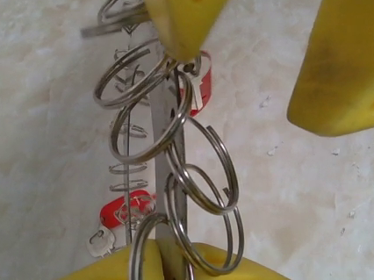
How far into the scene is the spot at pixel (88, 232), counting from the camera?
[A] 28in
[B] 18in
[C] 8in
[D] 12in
[D] 12in
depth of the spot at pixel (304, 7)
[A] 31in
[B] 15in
[B] 15in
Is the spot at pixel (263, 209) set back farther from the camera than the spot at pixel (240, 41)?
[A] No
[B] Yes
[A] No
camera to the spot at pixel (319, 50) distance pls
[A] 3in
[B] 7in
[A] 3in
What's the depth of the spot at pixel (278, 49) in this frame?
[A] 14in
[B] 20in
[A] 14in
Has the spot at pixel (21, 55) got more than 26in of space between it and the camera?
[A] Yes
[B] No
[B] No
